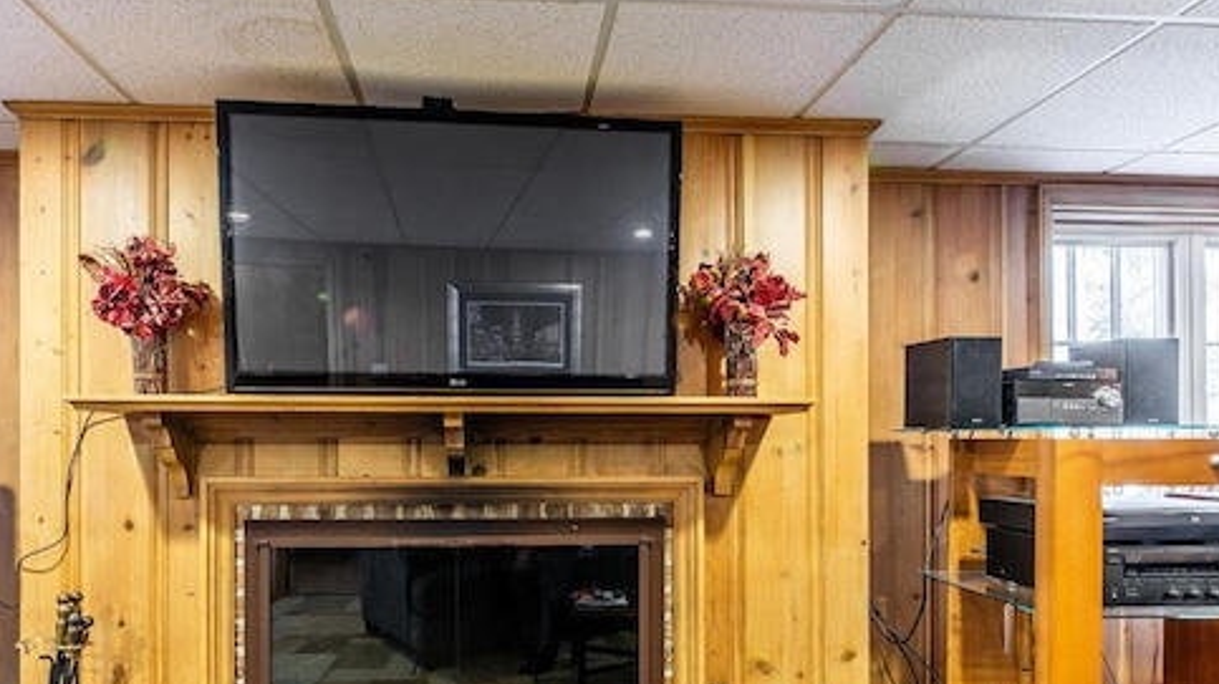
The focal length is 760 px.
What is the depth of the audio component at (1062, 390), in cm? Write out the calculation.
Edge pixels: (1002, 394), (1122, 393)
Real size ≈ 35.5 cm
Size in pixels = √((1122 − 1002)² + (394 − 393)²) = 120 px
Distance = focal length × real size ÷ size in pixels = 760 × 35.5 ÷ 120 = 224.8 cm
